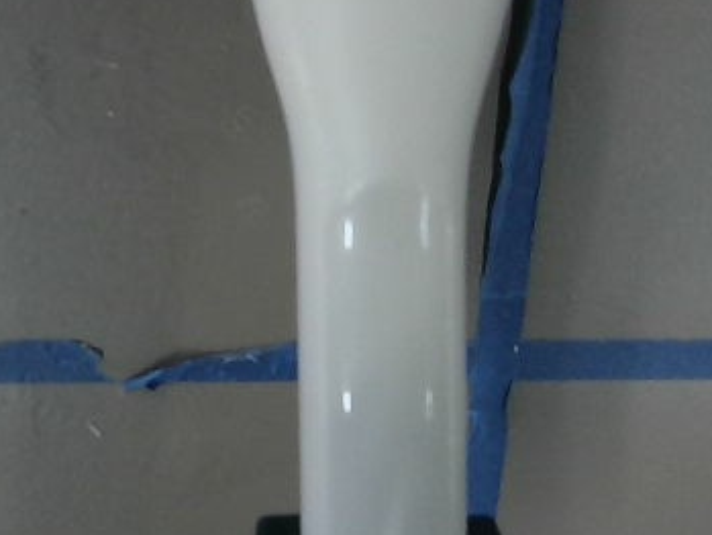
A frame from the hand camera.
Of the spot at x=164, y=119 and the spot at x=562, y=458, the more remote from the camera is the spot at x=562, y=458.
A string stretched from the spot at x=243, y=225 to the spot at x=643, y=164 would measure 0.081 meters.
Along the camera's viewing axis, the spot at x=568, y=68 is 0.182 meters out.
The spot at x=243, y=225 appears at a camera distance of 0.187 meters.
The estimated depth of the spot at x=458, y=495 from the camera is 0.132 meters.
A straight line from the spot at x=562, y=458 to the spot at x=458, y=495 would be 0.093 meters long.
